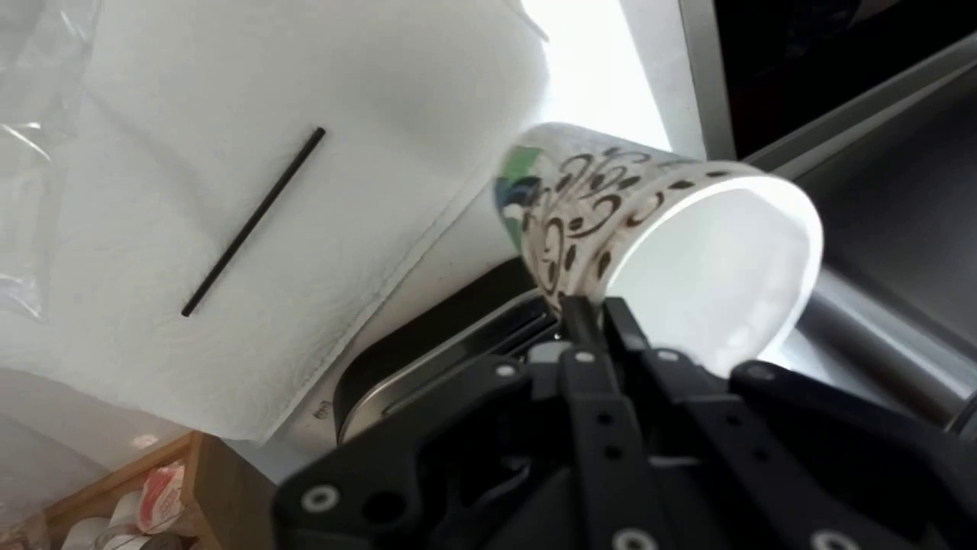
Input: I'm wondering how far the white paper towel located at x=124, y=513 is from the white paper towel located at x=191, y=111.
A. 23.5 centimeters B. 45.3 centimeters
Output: A.
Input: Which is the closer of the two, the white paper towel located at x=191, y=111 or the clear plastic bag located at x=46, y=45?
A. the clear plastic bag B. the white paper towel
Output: A.
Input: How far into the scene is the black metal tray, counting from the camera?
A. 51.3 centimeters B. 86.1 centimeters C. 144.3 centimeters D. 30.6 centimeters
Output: D.
